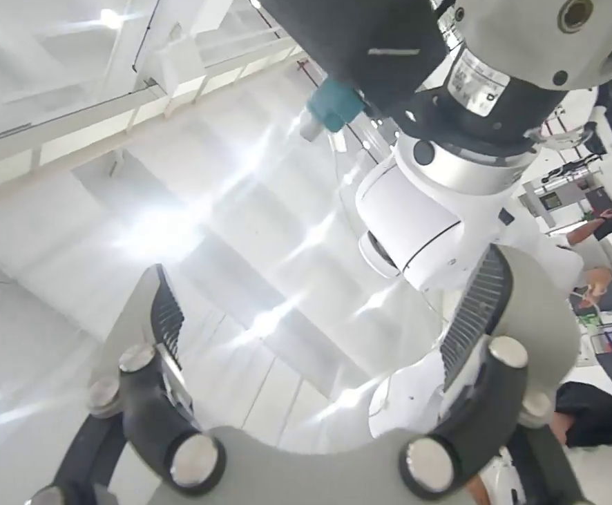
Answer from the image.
> Say which is nearer to the lens: point column 7, row 261 or point column 288, row 167. Use a full sentence.
Of point column 7, row 261 and point column 288, row 167, nearest the camera position is point column 7, row 261.
> Point column 470, row 242 is how far from the camera? No need to be exact. Use a full sentence.
The image puts point column 470, row 242 at a depth of 0.2 metres.
> quick check: point column 456, row 70 or point column 318, row 383 closer to cam? Use a full sentence.
Of point column 456, row 70 and point column 318, row 383, nearest the camera position is point column 456, row 70.
> Give the 3D distance separating point column 483, row 374 and point column 288, row 167. No need to be exact. Use a full sentence.
Point column 483, row 374 and point column 288, row 167 sit about 6.1 metres from each other.
